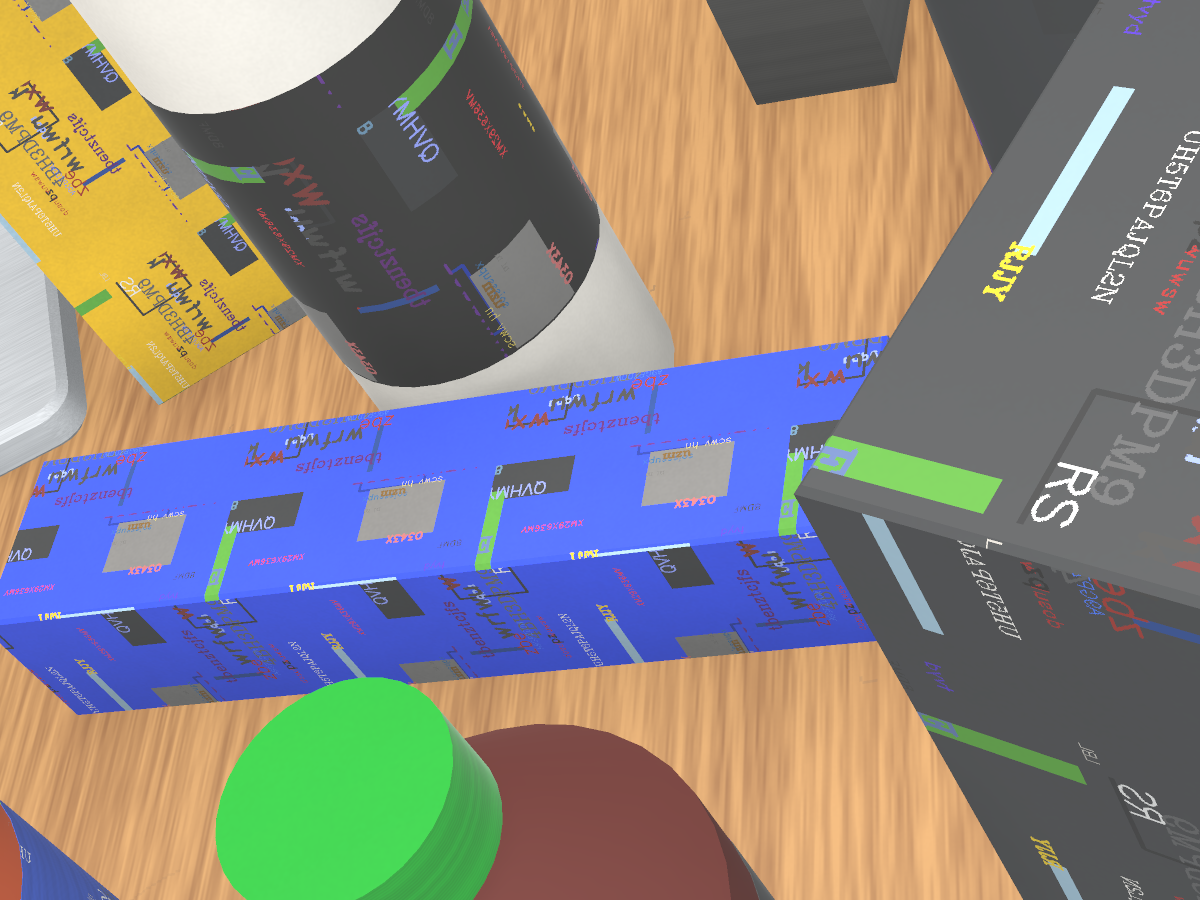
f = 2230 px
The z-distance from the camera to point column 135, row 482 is four hundred fifty-one millimetres.
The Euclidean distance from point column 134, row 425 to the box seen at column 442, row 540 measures one hundred forty-one millimetres.
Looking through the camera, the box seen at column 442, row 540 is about four hundred six millimetres away.
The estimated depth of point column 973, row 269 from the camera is two hundred twenty-five millimetres.
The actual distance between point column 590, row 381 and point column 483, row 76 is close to sixty millimetres.
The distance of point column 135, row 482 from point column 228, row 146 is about ninety-five millimetres.
